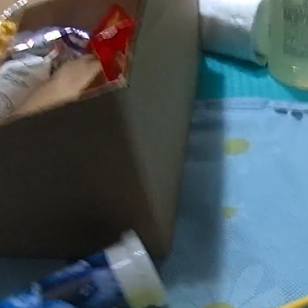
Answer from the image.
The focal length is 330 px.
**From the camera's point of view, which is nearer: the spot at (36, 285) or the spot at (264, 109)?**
spot at (36, 285)

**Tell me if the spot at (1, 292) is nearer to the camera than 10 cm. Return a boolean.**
False

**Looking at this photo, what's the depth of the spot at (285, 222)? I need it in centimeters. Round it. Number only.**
15

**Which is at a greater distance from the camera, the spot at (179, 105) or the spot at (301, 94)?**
spot at (301, 94)

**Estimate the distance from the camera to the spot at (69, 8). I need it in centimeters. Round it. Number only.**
31

